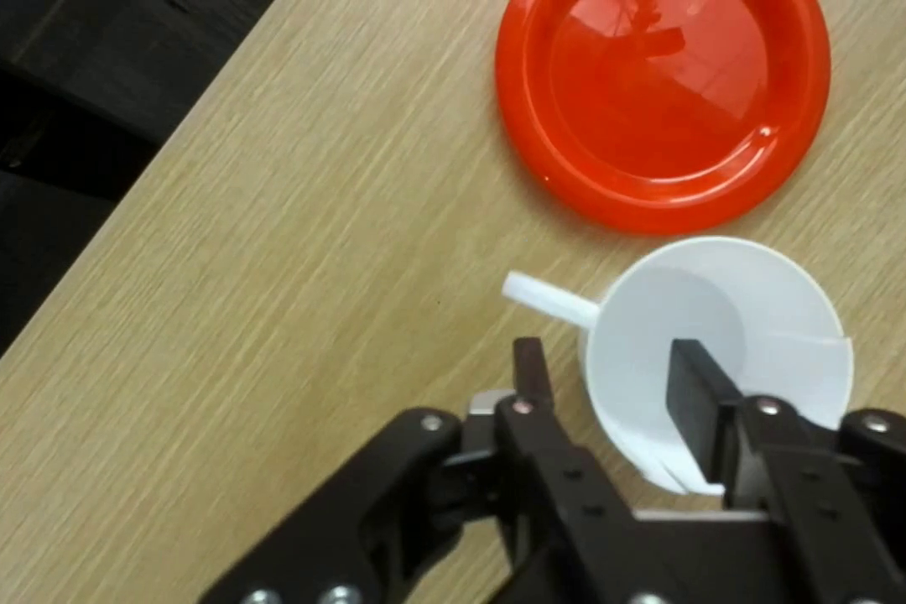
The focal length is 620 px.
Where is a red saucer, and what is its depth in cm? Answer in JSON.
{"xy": [663, 93], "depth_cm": 25.2}
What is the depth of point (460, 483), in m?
0.117
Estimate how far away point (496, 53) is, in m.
0.249
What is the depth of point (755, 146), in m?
0.250
